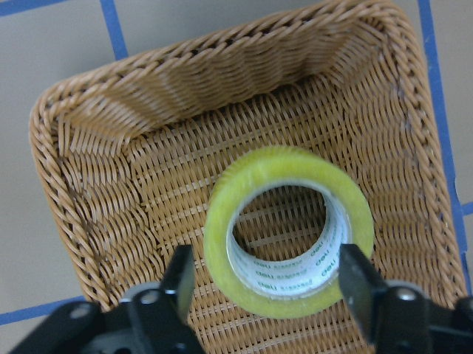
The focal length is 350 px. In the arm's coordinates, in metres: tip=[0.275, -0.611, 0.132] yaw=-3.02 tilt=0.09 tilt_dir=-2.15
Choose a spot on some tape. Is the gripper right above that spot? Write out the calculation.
Tape: pixel (294, 287)
Spot straight below the gripper: (251, 203)
Gap right in the picture ≈ 0.027 m
Gap up in the picture ≈ -0.051 m
Picture right, in the arm's axes = (cos(yaw), sin(yaw)) = (cos(-3.02), sin(-3.02)) = (-0.993, -0.121)
Picture up, in the arm's axes = (-sin(yaw), cos(yaw)) = (0.121, -0.993)
Move = gap right × picture right + gap up × picture up = 0.027 × (-0.993, -0.121) + (-0.051) × (0.121, -0.993) = (-0.033, 0.047) m
Target = tip + move = (0.275, -0.611) + (-0.033, 0.047) = (0.242, -0.564) m
Distance to move = √((-0.033)² + 0.047²) = 0.057 m
Lined up (within 0.02 m)? 0.057 ≥ 0.02, so no
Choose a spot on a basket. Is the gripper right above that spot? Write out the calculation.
Basket: pixel (135, 136)
Spot straight below the gripper: (251, 203)
Gap right in the picture ≈ -0.089 m
Gap up in the picture ≈ 0.055 m
Picture right, in the arm's axes = (cos(yaw), sin(yaw)) = (cos(-3.02), sin(-3.02)) = (-0.993, -0.121)
Picture up, in the arm's axes = (-sin(yaw), cos(yaw)) = (0.121, -0.993)
Move = gap right × picture right + gap up × picture up = -0.089 × (-0.993, -0.121) + 0.055 × (0.121, -0.993) = (0.095, -0.044) m
Target = tip + move = (0.275, -0.611) + (0.095, -0.044) = (0.370, -0.655) m
Distance to move = √(0.095² + (-0.044)²) = 0.105 m
Lined up (within 0.02 m)? 0.105 ≥ 0.02, so no
